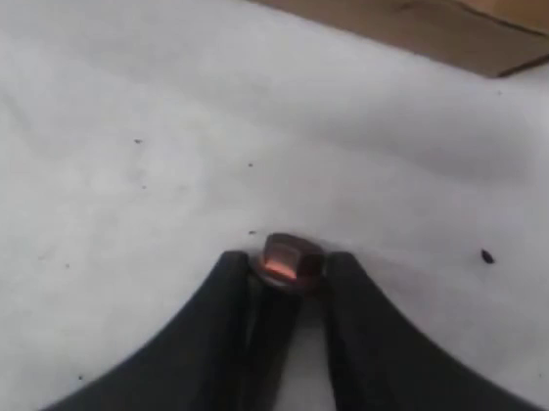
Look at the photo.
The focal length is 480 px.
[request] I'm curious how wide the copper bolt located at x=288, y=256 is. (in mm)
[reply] 15 mm
